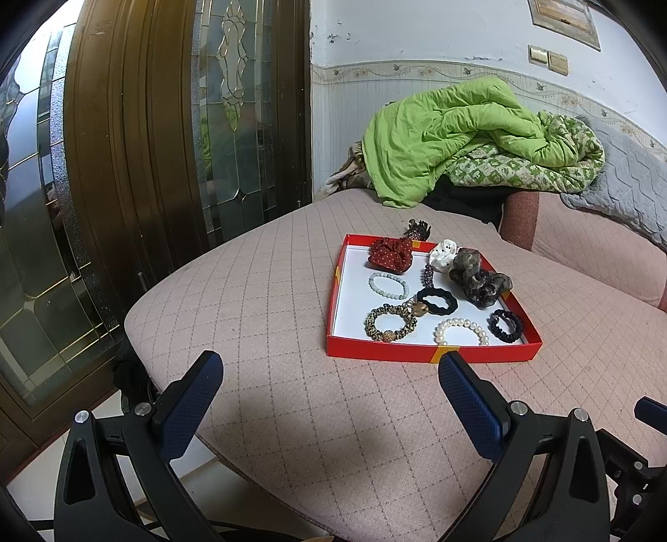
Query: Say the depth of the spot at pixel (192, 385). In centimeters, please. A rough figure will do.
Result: Roughly 8 cm.
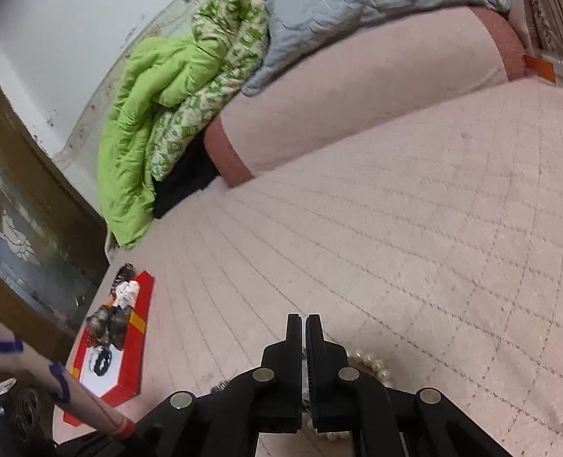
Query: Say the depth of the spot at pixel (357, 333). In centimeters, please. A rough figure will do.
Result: Roughly 19 cm.
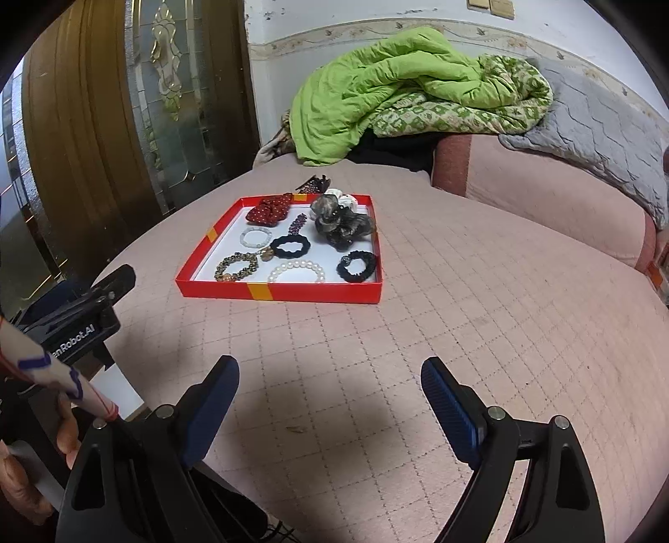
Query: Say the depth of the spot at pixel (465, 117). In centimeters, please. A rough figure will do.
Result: Roughly 49 cm.
